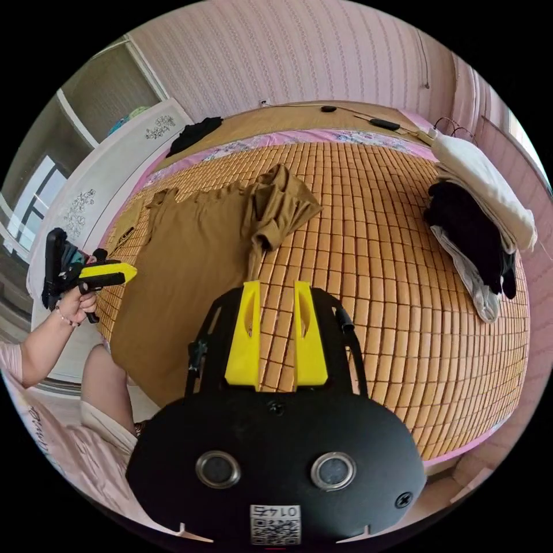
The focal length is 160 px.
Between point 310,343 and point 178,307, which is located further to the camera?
point 178,307

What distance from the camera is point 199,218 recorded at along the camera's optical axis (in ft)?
1.277

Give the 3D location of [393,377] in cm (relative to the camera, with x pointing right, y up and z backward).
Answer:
(16.5, -13.5, -17.2)

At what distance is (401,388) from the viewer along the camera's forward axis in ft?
0.533

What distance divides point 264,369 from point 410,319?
236 mm

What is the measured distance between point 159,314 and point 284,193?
0.374 metres

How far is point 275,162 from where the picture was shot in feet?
1.348

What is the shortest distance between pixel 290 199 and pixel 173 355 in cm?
38.6

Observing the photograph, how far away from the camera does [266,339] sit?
236 millimetres

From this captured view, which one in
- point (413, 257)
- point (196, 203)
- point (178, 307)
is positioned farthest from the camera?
point (196, 203)

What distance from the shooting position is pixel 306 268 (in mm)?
264

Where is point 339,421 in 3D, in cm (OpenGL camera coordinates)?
(1.9, -4.5, -3.8)

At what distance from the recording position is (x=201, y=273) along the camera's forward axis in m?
0.314

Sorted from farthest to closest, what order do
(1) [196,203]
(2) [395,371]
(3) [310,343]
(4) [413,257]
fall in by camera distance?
(1) [196,203] → (4) [413,257] → (2) [395,371] → (3) [310,343]

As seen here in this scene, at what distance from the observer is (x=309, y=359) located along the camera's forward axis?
0.215ft

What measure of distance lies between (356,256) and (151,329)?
0.445 m

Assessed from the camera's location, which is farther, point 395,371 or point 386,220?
point 386,220

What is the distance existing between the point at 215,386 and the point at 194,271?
1.036 ft

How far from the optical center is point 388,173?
0.309m

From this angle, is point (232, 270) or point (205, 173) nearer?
point (232, 270)

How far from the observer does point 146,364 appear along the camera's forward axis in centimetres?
26.1

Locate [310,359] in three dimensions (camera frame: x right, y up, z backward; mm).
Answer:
(14, -34, -65)
